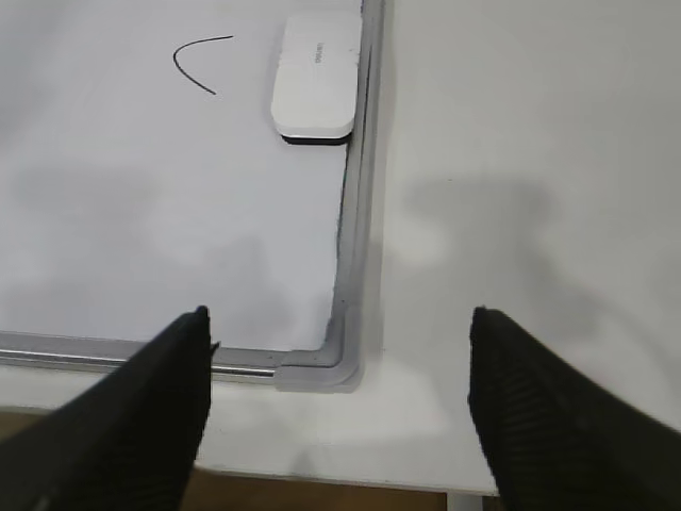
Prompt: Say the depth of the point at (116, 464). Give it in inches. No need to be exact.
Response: 3in

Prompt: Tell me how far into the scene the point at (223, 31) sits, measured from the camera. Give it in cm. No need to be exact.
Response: 47cm

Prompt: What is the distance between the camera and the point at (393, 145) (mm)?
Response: 399mm

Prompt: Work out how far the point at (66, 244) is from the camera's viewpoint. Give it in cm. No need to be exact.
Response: 35cm

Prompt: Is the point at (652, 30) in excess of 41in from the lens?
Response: No

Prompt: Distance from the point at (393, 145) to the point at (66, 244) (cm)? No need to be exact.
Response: 24cm

